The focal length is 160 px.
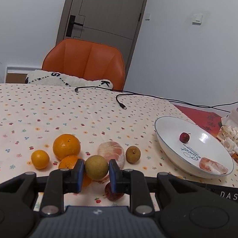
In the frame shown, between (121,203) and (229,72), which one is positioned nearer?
(121,203)

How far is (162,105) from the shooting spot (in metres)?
0.609

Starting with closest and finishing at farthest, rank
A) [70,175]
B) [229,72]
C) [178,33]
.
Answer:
[70,175]
[229,72]
[178,33]

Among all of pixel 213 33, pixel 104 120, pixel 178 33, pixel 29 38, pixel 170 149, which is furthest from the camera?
pixel 29 38

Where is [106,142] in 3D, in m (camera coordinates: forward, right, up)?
(0.266, -0.021, -0.040)

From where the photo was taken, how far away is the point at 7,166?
6.45 inches

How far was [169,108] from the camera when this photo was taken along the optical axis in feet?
1.989

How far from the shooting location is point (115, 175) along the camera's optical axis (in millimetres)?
109

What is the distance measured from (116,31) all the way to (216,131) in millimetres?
1487

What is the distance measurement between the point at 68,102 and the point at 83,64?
22.84 inches

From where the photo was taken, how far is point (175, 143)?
1.144 feet

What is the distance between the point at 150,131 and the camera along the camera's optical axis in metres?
0.375

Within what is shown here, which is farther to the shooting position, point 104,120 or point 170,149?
point 104,120

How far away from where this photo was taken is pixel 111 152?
235mm

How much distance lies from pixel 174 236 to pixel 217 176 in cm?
25.1

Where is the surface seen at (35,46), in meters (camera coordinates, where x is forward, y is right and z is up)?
(1.327, -0.807, 0.738)

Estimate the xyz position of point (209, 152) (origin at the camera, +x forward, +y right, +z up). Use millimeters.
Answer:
(344, 225, -79)

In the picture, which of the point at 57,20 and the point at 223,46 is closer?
the point at 223,46

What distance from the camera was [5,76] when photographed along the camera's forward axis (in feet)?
4.107

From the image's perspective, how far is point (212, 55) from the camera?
35.82 inches

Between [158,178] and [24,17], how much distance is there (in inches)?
67.69

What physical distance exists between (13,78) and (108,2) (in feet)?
4.138

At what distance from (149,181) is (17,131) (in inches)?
9.26
